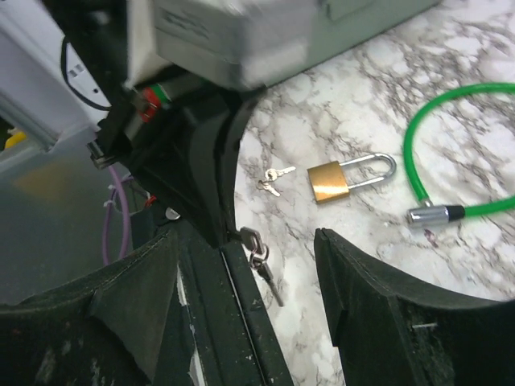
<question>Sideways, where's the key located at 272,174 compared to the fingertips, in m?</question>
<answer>0.026 right</answer>
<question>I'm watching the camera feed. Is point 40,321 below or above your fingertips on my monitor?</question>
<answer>below</answer>
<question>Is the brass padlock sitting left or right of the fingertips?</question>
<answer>right</answer>
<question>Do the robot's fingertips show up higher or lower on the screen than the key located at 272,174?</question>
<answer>lower</answer>
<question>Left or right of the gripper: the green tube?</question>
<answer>right</answer>
